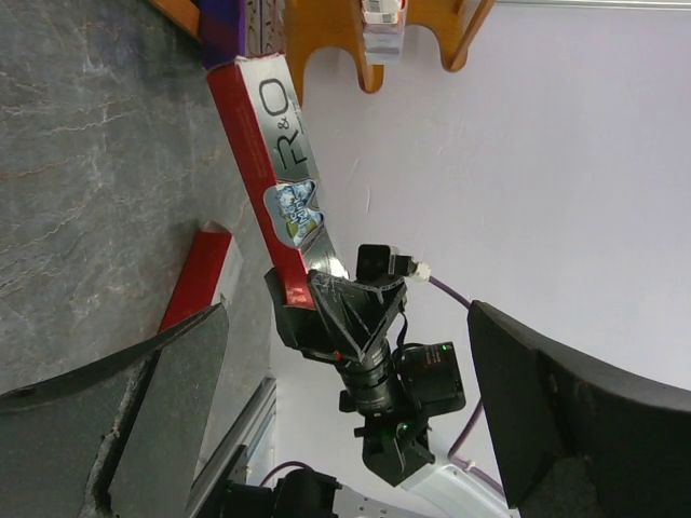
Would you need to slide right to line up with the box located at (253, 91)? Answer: no
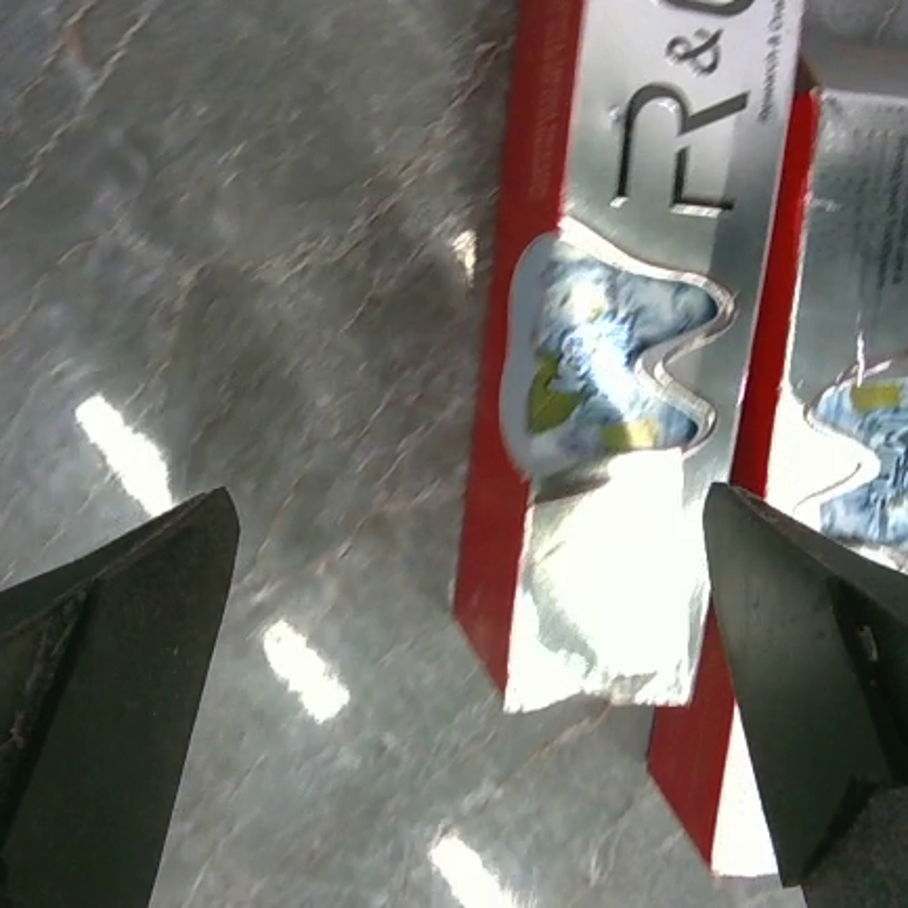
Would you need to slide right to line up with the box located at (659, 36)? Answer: yes
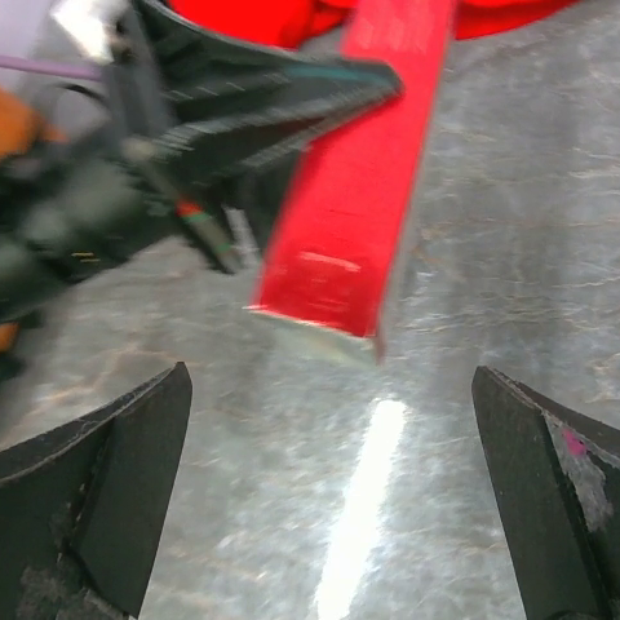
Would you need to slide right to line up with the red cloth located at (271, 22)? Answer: no
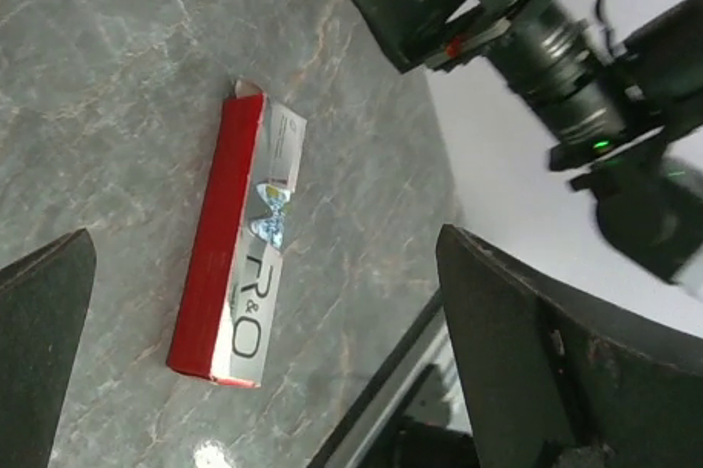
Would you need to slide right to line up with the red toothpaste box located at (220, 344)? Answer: no
